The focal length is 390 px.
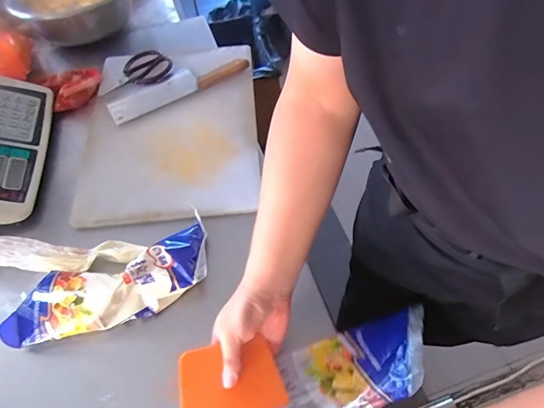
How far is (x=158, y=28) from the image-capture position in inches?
39.70

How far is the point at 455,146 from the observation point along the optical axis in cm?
28.3

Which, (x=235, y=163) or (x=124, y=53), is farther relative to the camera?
(x=124, y=53)

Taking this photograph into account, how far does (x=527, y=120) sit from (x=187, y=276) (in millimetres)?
469

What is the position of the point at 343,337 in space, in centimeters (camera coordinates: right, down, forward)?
(10.1, 18.9, 53.5)

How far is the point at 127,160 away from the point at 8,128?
243 mm

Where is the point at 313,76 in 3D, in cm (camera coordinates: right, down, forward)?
(4.4, -13.5, 41.7)

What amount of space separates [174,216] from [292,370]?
0.337 meters

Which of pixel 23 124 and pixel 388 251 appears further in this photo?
pixel 23 124

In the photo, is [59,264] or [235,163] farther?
[235,163]

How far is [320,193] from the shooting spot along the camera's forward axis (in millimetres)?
465

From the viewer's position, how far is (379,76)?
0.972 feet

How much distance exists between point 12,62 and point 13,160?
28.2cm

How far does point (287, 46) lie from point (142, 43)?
54.49 inches

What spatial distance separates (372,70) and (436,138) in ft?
0.232

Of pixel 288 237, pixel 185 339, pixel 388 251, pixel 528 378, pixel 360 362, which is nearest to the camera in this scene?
pixel 288 237

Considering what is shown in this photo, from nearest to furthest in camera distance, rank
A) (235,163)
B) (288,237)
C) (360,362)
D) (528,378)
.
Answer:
(288,237)
(360,362)
(235,163)
(528,378)

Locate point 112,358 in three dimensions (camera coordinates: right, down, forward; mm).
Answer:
(-228, 222, 543)

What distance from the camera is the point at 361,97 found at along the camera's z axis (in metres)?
0.325

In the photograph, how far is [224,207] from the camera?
69.1 cm

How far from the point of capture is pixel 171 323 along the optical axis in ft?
1.948

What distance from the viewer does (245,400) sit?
462 millimetres

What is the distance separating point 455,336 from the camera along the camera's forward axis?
773mm
